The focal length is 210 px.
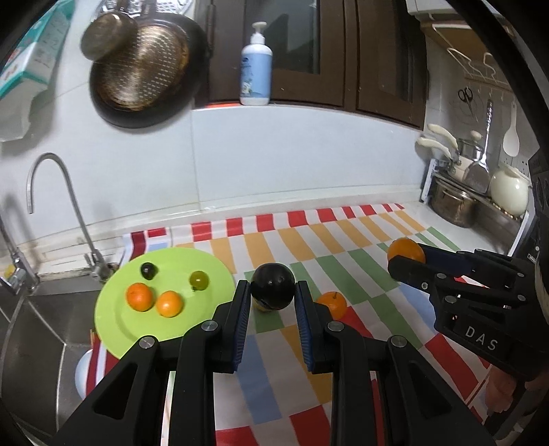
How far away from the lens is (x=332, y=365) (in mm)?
63

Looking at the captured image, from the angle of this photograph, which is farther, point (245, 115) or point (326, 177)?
point (326, 177)

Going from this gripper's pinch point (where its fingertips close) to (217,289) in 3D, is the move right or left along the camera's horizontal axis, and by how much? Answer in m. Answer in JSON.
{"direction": "left", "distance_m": 0.075}

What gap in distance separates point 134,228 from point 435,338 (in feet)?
1.844

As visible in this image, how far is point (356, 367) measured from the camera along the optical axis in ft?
0.168

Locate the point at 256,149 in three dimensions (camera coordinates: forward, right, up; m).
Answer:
(0.390, -0.030, 0.163)

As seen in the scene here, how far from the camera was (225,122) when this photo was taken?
342 millimetres

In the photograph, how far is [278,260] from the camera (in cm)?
35.7

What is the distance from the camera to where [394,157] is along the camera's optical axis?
0.509 metres

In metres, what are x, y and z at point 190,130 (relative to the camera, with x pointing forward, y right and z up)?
(0.329, -0.146, 0.185)

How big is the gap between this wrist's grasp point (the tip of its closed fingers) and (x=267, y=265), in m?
0.017

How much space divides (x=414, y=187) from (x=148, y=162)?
775mm

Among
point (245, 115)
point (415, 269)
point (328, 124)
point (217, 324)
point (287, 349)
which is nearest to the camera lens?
point (217, 324)

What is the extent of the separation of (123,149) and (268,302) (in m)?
0.380

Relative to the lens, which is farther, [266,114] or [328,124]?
[328,124]

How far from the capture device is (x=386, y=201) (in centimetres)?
56.0

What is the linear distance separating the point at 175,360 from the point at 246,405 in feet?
0.525

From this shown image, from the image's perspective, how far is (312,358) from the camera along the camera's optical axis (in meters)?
0.064

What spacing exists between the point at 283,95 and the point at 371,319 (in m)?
0.468

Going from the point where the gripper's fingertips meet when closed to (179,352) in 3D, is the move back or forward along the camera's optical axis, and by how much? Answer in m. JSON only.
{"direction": "back", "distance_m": 0.072}

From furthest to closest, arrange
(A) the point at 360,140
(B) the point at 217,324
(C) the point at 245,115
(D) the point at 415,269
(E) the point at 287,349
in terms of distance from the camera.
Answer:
(A) the point at 360,140 > (C) the point at 245,115 > (E) the point at 287,349 > (D) the point at 415,269 > (B) the point at 217,324

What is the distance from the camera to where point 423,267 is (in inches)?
4.63

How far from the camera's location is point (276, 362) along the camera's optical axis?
0.668ft

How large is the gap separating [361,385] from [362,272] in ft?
1.031

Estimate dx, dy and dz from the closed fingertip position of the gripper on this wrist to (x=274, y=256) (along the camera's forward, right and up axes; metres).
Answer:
(0.237, 0.005, -0.005)

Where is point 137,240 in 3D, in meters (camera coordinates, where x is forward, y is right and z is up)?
(0.371, -0.278, -0.015)

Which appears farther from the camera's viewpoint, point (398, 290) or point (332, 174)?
point (332, 174)
